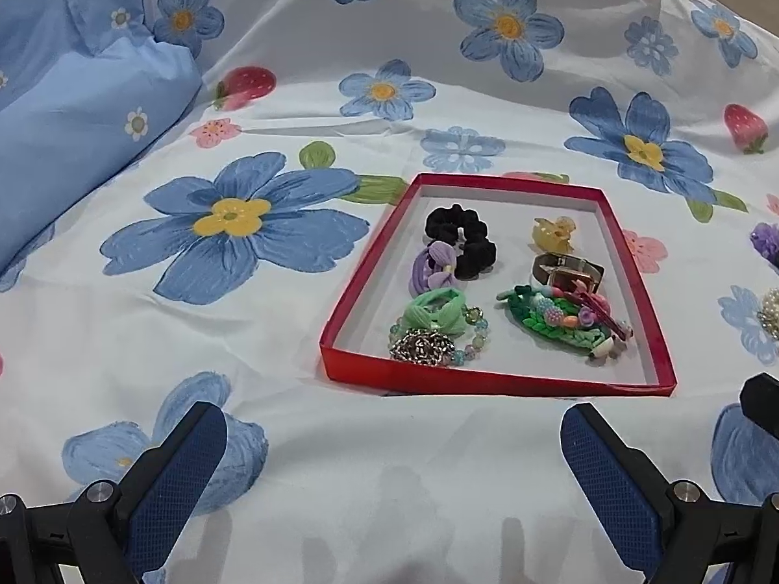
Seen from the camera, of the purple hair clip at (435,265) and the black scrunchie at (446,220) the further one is the black scrunchie.
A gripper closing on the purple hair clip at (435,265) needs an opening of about 34 millimeters.
